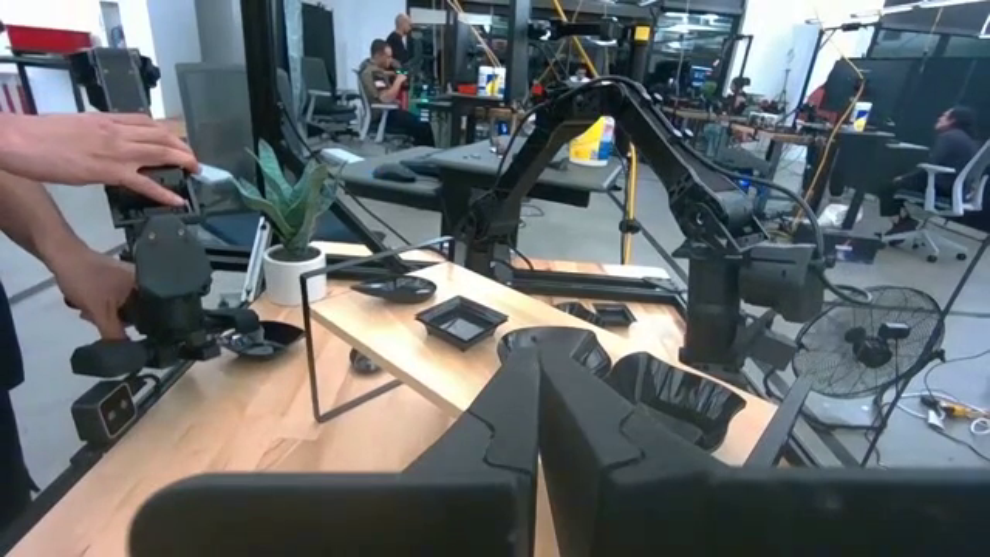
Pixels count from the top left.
How far in front of the end effector tip, along its axis, is the far-end plate at (461, 322)?
Answer:
Approximately 31.9 cm.
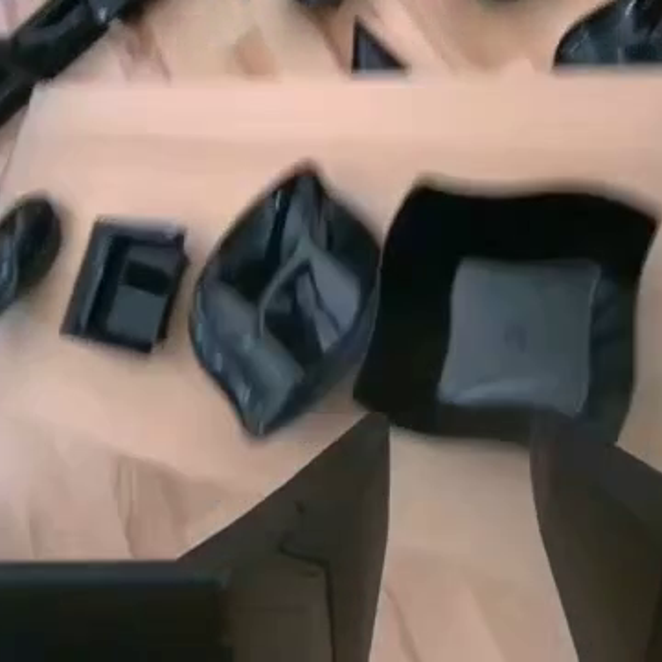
How far in front of the end effector tip, along its axis, is the glossy black teardrop plate at (639, 30)?
Answer:
Approximately 30.8 cm.
